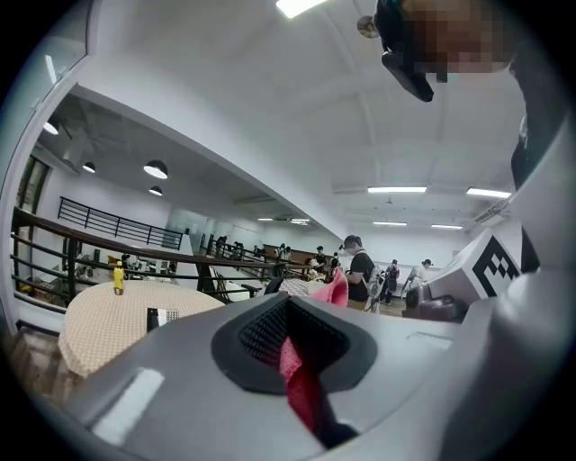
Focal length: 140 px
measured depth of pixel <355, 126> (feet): 7.6
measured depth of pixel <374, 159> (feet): 10.0
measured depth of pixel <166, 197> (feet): 16.6
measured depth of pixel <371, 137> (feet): 8.0
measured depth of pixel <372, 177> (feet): 12.3
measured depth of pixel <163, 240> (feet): 17.9
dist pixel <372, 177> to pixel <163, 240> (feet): 31.0
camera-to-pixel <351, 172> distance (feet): 12.5
